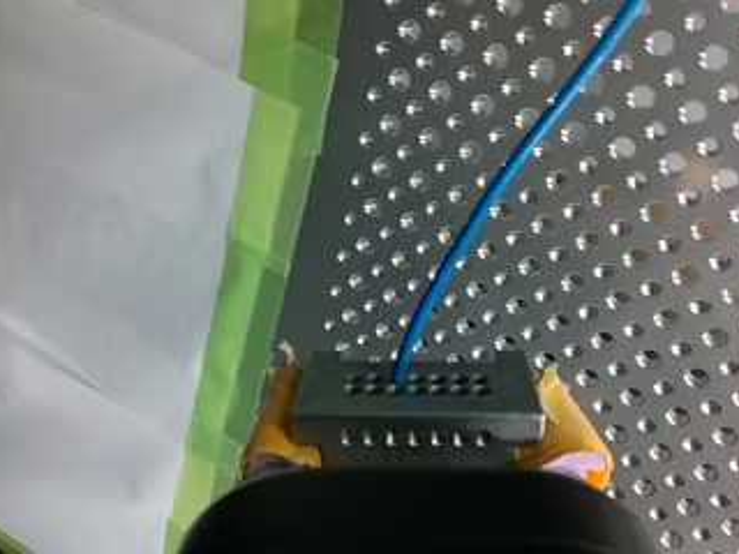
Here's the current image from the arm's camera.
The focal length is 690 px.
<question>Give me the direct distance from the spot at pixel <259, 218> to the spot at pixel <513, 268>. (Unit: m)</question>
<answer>About 0.137 m.</answer>
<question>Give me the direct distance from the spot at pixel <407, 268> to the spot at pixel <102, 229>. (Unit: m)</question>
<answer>About 0.208 m.</answer>
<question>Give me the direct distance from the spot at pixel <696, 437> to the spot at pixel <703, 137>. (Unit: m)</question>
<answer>About 0.128 m.</answer>
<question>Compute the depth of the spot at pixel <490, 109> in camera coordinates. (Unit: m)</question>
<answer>Its depth is about 0.296 m.</answer>
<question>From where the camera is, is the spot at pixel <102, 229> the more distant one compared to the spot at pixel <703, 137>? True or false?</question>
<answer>True</answer>
